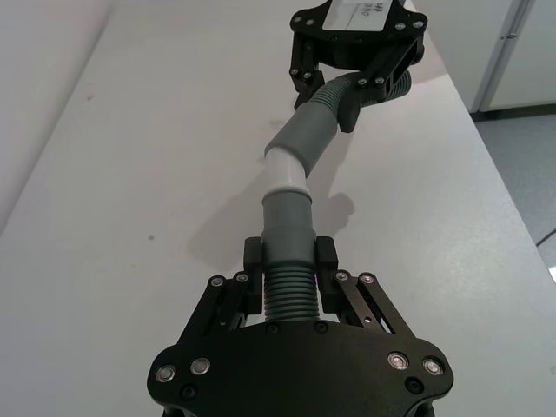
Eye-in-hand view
Please verify whether the lens is less than 0.2m from the spot at 129,77. Answer: nope
Please verify whether the lens is less than 0.09m from the spot at 290,154. Answer: nope
Please verify whether the lens is less than 0.98m from the spot at 69,51. Answer: yep
